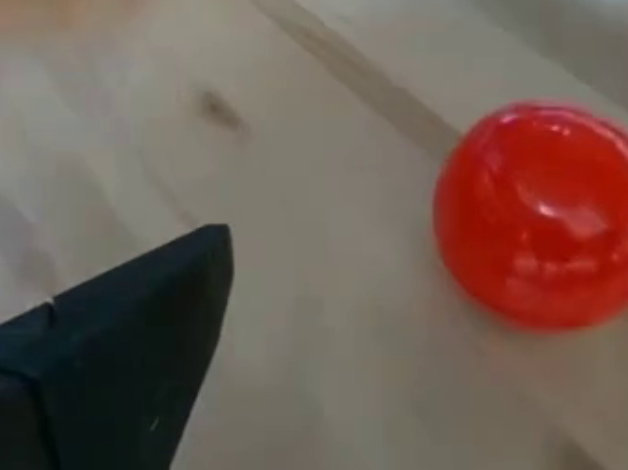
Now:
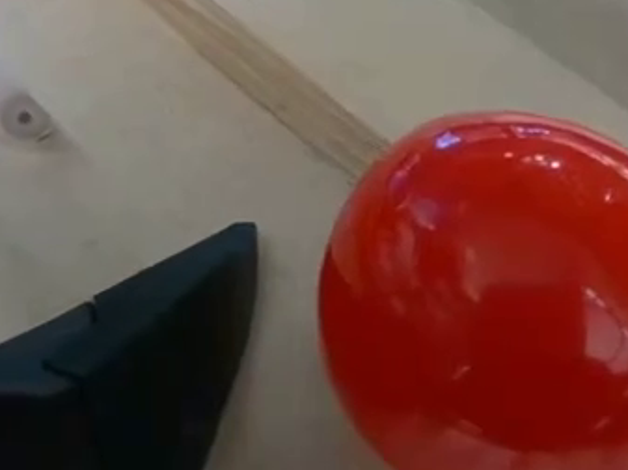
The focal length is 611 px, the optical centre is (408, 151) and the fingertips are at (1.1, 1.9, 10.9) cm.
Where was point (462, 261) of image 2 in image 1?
[510, 186]
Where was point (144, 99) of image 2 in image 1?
[291, 99]
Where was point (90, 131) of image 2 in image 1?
[259, 119]
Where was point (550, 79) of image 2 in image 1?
[571, 86]
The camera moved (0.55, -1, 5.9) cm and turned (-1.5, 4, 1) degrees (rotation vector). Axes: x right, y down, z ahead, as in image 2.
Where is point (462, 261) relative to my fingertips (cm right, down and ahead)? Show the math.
Match in image 1: (510, 186)
Lens distortion: small
Without the rotation = (510, 186) rotated by (1.5, -4, -1) degrees = (467, 168)
Shift in y = 168 − 261 = -93 px
Pixels from centre = 168 − 151 = 17 px
Depth = (focal length × move down − pixels from centre × move ahead) / shift = (611 × (-1) − 17 × 5.9) / (-93) = (-611 − 100.3) / (-93) = -711.3 / (-93) = 7.6 cm
Right of the camera = (x − centre x) × depth / focal length = (462 − 408) × 7.6 / 611 = 0.7 cm
Down from the camera = (y − centre y) × depth / focal length = (261 − 151) × 7.6 / 611 = 1.4 cm
Offset = (right, down, depth) − fingertips = (0.7, 1.4, 7.6) − (1.1, 1.9, 10.9) = (-0.4, -0.5, -3.3) cm
Between the fingers? maybe
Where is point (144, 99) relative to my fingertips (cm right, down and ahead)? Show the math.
Match in image 1: (291, 99)
Lens distortion: small
Without the rotation = (291, 99) rotated by (1.5, -4, -1) degrees = (245, 84)
Shift in x = 245 − 144 = 101 px
Pixels from centre = 245 − 408 = -163 px
Depth = (focal length × move right − pixels from centre × move ahead) / shift = (611 × 0.55 − (-163) × 5.9) / 101 = (336.05 − (-961.7)) / 101 = 1297.75 / 101 = 12.8 cm
Right of the camera = (x − centre x) × depth / focal length = (144 − 408) × 12.8 / 611 = -5.5 cm
Down from the camera = (y − centre y) × depth / focal length = (99 − 151) × 12.8 / 611 = -1.1 cm
Offset = (right, down, depth) − fingertips = (-5.5, -1.1, 12.8) − (1.1, 1.9, 10.9) = (-6.6, -3.0, 1.9) cm
Between the fingers? no
